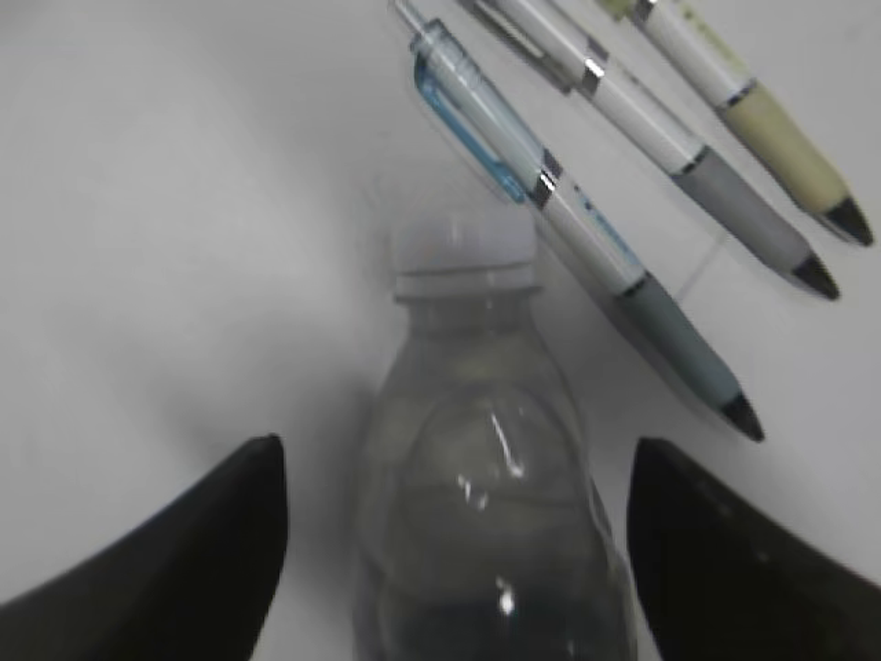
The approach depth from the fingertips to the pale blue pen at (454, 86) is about 3.4 inches.
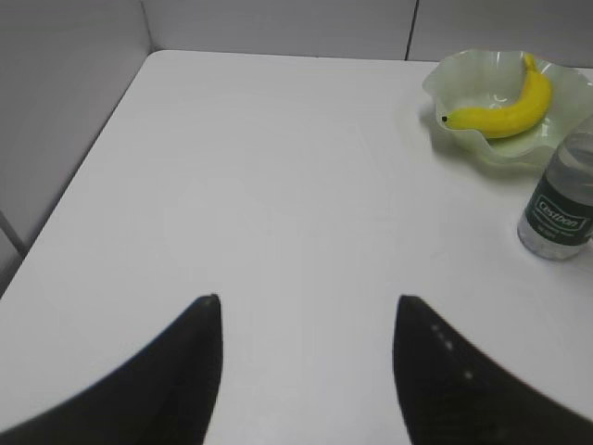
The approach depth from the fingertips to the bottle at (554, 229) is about 10.9 inches.
